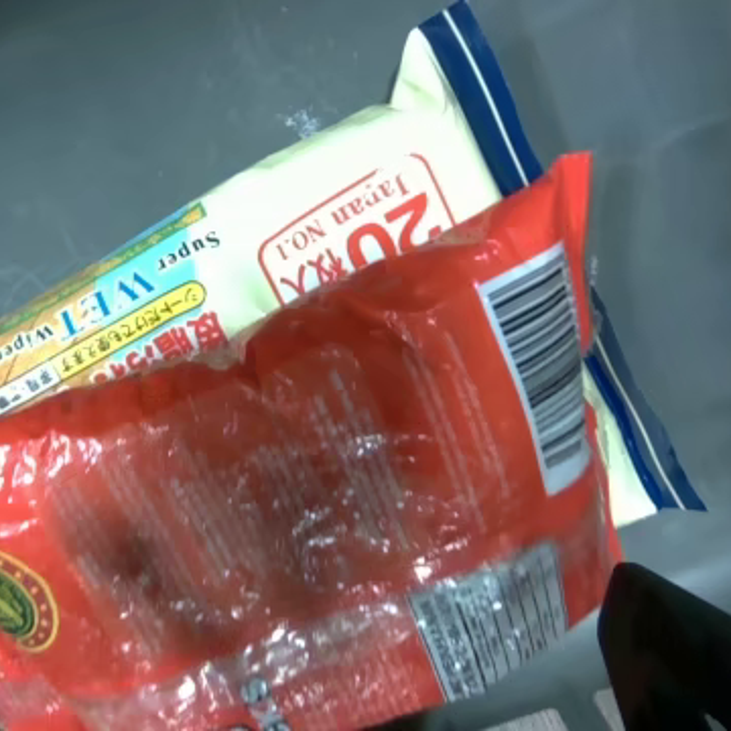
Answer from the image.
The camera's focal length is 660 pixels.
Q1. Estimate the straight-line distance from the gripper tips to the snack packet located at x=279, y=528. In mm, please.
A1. The separation between the fingertips and the snack packet located at x=279, y=528 measures 30mm.

